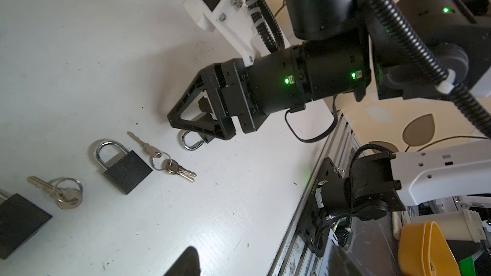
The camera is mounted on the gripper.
> To tap the key located at (174, 168) on the edge nearest to the gripper, which edge should the gripper aim for, right or left as seen by the camera?
Right.
> If a left-to-right scan line sweeps across the photo, does it pass the gripper before or after the key located at (174, 168)?
After.
